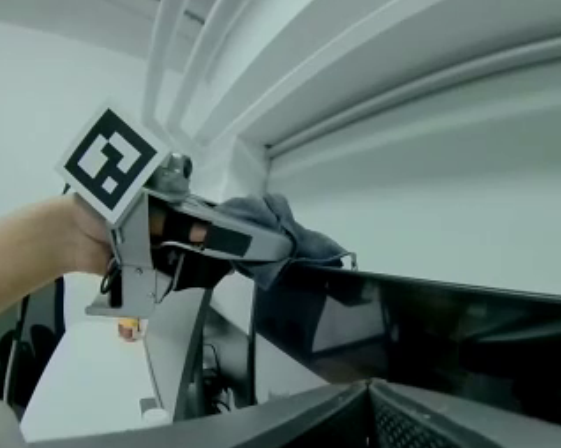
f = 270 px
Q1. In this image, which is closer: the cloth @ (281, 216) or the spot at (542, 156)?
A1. the cloth @ (281, 216)

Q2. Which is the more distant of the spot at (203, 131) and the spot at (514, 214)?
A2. the spot at (203, 131)

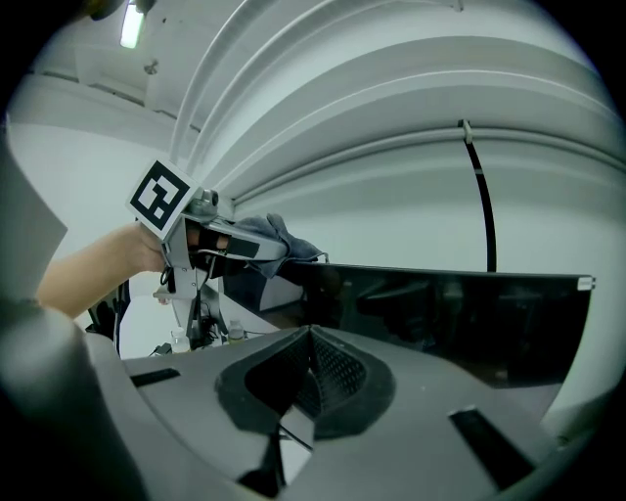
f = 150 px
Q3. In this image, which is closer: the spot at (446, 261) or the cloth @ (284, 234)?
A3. the cloth @ (284, 234)

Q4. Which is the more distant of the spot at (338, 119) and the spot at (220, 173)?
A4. the spot at (220, 173)

